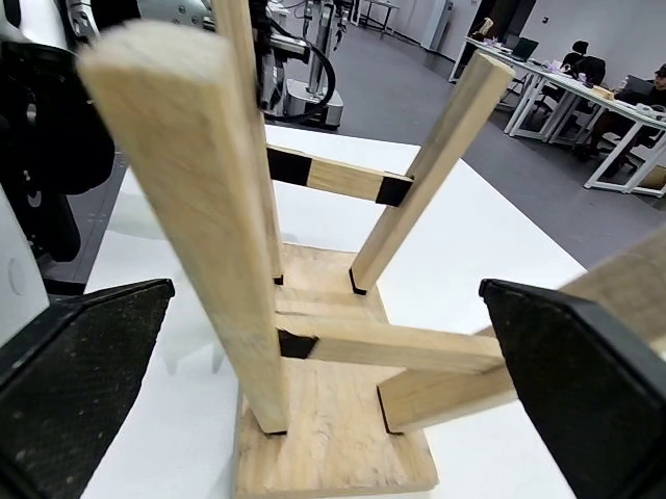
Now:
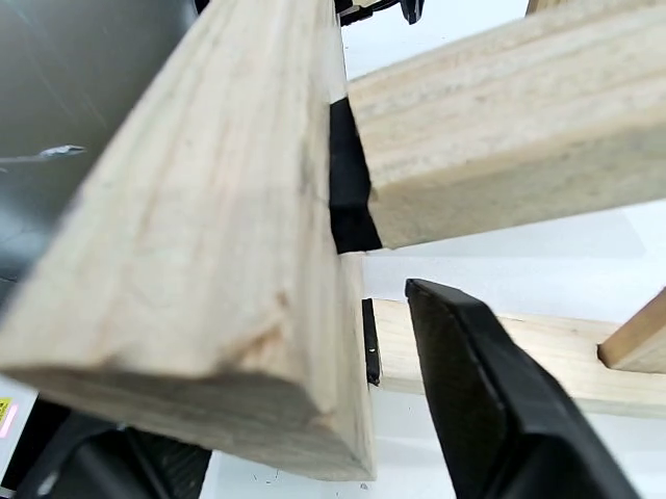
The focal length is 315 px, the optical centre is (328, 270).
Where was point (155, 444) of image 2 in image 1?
on the gripper
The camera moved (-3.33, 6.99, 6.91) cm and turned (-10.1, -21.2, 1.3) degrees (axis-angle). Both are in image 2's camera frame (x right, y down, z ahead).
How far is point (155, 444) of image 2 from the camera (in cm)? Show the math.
Same point in image 1: it moves with the camera, so can't triangulate
Depth ≈ 5.8 cm
